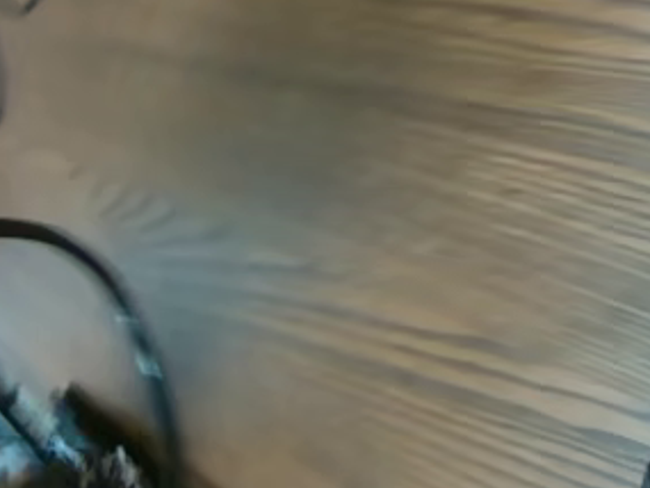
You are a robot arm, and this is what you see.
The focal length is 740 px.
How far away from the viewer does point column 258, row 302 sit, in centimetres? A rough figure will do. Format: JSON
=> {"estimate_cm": 41}
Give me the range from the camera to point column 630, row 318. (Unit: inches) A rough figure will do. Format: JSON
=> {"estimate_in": 9}
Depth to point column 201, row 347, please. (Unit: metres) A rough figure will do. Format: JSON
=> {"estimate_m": 0.47}
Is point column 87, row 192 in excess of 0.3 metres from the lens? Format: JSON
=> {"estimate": true}
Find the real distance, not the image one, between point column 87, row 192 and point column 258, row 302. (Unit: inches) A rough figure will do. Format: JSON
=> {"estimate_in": 8}
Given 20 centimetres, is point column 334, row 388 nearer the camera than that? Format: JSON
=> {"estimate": false}
